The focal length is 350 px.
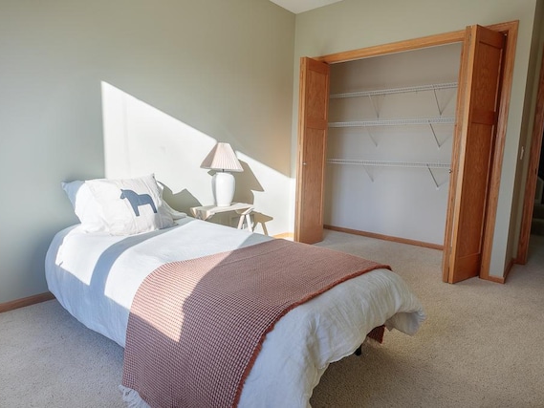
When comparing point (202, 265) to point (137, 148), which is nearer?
point (202, 265)

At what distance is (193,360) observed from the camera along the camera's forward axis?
1298 millimetres

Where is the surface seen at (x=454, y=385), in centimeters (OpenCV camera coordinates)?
(90, 90, 174)

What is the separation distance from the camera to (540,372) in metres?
1.87

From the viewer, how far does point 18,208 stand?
234 cm

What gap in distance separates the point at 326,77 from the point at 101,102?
2550 millimetres

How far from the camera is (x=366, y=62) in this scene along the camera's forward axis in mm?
4547

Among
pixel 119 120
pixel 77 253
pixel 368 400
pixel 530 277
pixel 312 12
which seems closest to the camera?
pixel 368 400

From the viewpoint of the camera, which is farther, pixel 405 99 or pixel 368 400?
pixel 405 99

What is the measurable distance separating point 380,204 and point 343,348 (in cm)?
355

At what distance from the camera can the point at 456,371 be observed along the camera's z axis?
186 cm

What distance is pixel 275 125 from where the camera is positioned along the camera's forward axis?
13.9 feet

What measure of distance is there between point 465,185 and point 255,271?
223 cm

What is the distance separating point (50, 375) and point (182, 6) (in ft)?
9.68

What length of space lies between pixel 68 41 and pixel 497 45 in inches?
134

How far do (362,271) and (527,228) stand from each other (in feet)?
9.66

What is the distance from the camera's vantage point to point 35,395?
1.58 m

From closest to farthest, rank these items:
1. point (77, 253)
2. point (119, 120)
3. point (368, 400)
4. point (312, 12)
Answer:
point (368, 400) → point (77, 253) → point (119, 120) → point (312, 12)

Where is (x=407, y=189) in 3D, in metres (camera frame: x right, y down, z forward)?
(1.69, -0.18, 4.38)

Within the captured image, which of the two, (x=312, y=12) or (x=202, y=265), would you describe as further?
(x=312, y=12)

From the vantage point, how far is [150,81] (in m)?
2.94

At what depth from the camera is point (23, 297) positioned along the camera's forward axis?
2.43 meters

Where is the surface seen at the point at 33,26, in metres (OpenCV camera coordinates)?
(-1.56, -1.17, 2.28)
